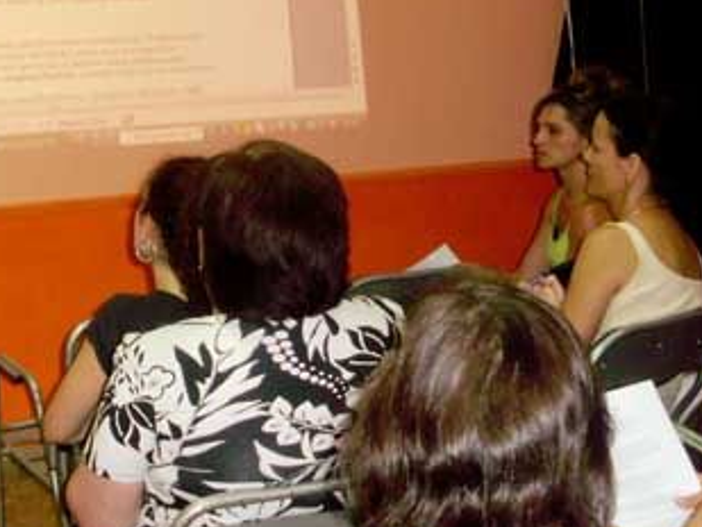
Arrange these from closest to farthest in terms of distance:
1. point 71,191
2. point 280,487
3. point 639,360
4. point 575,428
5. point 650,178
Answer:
point 575,428
point 280,487
point 639,360
point 650,178
point 71,191

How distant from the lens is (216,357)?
5.48 ft

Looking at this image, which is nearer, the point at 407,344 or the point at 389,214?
the point at 407,344

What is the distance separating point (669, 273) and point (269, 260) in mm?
1228

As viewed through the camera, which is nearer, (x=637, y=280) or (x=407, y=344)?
(x=407, y=344)

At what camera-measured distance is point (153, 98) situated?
4.07 m

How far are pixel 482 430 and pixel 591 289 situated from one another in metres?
1.60

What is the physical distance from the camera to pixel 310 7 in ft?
14.0

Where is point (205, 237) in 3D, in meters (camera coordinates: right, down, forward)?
(-0.19, -0.03, 1.73)

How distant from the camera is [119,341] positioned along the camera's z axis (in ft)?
6.51

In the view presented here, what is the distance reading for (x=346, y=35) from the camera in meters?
4.35

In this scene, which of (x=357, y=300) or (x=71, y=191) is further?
(x=71, y=191)

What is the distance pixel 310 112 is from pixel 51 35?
0.90 metres

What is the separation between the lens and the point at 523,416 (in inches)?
43.9

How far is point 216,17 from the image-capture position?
4.11 m

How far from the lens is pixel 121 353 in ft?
5.56

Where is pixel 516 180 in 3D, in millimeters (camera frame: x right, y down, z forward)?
(598, -301, 4727)

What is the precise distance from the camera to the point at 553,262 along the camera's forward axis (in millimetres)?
3533

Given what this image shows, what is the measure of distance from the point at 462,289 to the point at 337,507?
654 millimetres

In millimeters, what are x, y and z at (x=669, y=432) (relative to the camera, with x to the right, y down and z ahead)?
(403, 213, 1696)

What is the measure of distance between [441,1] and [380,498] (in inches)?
143

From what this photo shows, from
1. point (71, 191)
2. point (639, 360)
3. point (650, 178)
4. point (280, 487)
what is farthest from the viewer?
point (71, 191)

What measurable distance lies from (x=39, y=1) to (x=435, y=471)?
3099 mm
